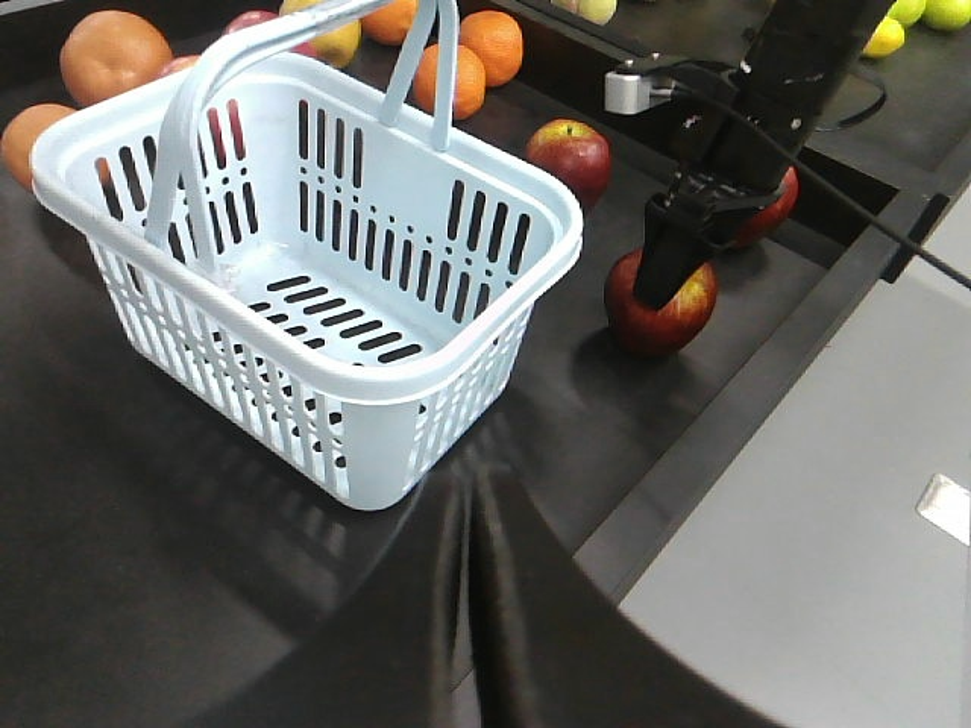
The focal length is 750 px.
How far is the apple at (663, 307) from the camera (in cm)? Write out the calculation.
Physical span: about 7.2 cm
Edges: (604, 295), (710, 317)
Span in the image = sqrt((710 - 604)^2 + (317 - 295)^2) = 108 px
Distance from the camera = focal length * physical span / span in the image = 750 * 7.2 / 108 = 50.0 cm
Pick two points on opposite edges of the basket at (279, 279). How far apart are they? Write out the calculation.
Physical span: about 25.2 cm
Edges: (150, 360), (493, 147)
Span in the image = sqrt((493 - 150)^2 + (360 - 147)^2) = 404 px
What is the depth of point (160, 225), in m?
0.357
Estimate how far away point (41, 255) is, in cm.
56.1
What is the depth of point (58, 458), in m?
0.443
